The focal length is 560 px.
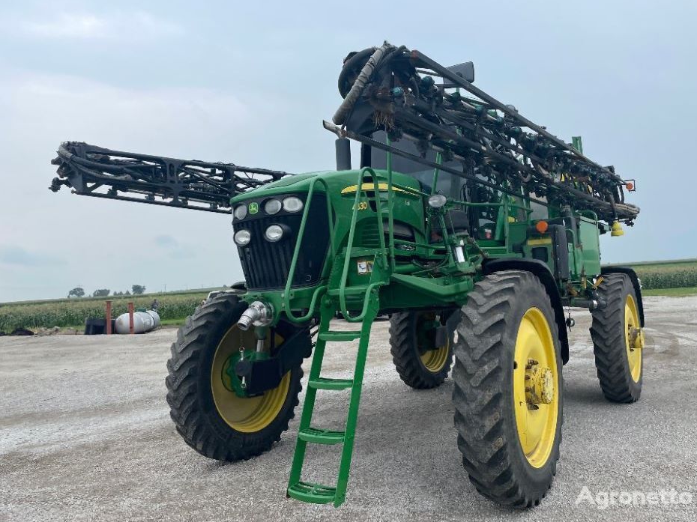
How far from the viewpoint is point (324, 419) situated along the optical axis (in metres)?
5.89

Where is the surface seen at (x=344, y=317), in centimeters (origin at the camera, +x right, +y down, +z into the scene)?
(-3, 39, 383)

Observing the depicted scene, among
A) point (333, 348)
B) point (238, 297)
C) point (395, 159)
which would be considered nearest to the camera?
point (238, 297)

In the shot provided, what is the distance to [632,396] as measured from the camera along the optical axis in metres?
5.92

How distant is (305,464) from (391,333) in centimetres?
305

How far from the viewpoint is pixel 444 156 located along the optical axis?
4.65m

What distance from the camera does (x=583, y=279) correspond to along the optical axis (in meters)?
6.43

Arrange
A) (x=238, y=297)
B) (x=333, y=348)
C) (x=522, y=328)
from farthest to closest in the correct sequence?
(x=333, y=348) > (x=238, y=297) > (x=522, y=328)

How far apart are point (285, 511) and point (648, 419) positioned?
12.2 ft

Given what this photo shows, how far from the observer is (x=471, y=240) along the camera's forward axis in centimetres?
453

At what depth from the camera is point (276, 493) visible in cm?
382

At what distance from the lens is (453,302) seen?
4350 millimetres

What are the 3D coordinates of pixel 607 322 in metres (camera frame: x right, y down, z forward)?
(2.74, 0.65, 5.88)

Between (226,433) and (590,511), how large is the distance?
8.81 feet

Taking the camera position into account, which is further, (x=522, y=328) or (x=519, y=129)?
(x=519, y=129)

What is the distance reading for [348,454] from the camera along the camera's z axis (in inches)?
126

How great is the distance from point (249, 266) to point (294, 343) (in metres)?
0.84

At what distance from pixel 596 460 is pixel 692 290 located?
32288mm

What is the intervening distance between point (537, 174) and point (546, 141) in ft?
1.16

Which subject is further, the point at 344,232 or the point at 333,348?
the point at 333,348

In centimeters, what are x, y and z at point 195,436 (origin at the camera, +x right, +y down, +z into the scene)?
(-119, 136, 433)

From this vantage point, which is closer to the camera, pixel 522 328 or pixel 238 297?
pixel 522 328

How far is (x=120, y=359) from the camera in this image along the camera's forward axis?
42.1ft
